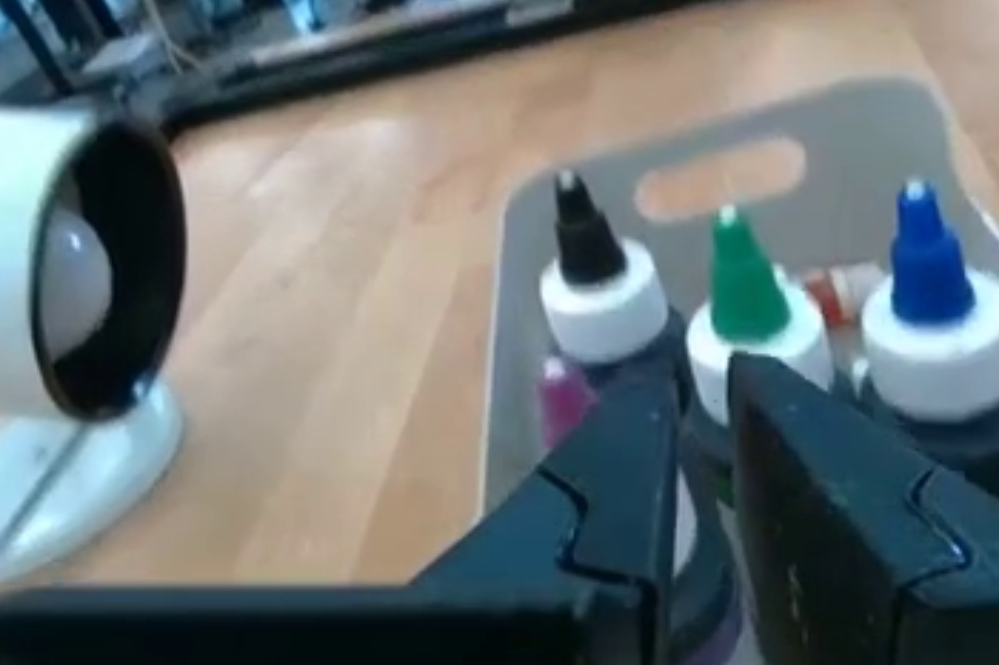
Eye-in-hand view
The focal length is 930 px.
axial distance tip to the blue-tipped bottle near x=951, y=381 ... 2.1 inches
the blue-tipped bottle near x=951, y=381 vertical misalignment, end effector frame ... Down 1.2 inches
